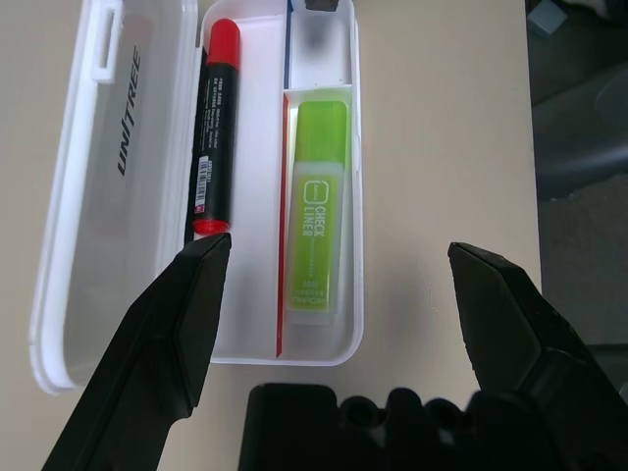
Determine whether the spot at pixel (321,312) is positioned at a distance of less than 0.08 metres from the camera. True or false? false
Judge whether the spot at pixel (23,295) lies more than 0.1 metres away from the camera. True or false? true
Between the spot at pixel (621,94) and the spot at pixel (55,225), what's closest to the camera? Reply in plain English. The spot at pixel (55,225) is nearer the lens.
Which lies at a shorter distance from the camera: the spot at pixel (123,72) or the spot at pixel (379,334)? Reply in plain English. It looks like the spot at pixel (123,72) is nearer.
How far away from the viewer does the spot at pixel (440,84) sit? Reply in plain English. Close to 0.204 metres.
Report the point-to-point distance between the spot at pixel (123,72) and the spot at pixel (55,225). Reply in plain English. roughly 0.070 metres
